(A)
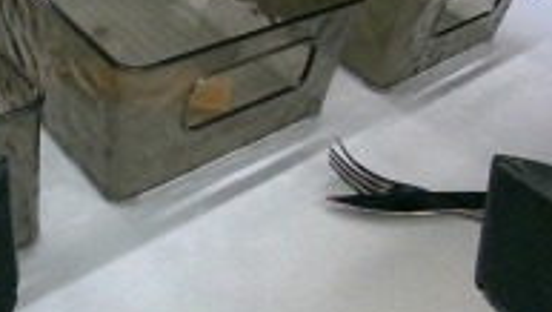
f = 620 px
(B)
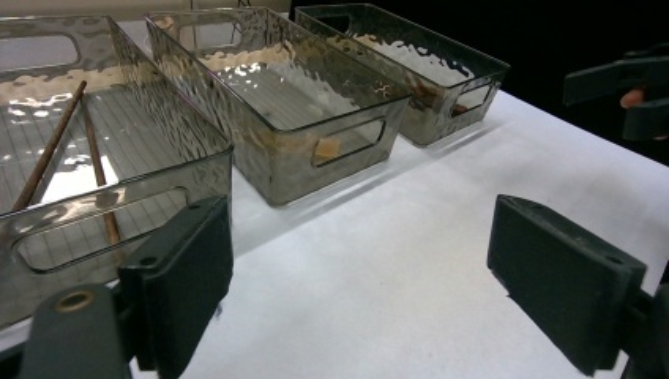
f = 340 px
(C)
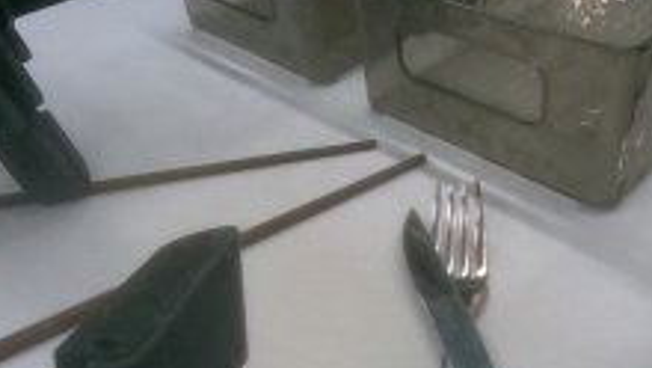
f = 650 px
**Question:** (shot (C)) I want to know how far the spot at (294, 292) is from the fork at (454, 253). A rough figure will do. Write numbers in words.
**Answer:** Three inches.

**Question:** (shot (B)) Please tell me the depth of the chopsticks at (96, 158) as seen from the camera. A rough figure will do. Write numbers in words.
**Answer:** Eleven inches.

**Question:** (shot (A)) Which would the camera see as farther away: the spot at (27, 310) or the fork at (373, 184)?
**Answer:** The fork at (373, 184).

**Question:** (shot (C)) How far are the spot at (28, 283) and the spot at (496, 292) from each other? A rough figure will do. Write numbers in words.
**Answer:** Eight inches.

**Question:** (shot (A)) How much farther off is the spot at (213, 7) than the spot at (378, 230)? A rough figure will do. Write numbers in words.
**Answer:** Four inches.

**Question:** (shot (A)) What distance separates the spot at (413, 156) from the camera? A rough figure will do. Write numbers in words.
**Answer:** Fourteen inches.

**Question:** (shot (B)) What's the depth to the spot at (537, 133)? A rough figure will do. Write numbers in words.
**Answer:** Nineteen inches.

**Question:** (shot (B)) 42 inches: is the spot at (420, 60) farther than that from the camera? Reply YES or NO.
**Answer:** NO.

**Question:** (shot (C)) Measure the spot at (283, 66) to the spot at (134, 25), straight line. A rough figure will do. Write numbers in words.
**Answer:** Six inches.

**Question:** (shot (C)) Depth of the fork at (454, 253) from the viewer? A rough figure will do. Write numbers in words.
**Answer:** Ten inches.

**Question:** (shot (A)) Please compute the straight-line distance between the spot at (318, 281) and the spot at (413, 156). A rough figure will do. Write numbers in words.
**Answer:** Five inches.

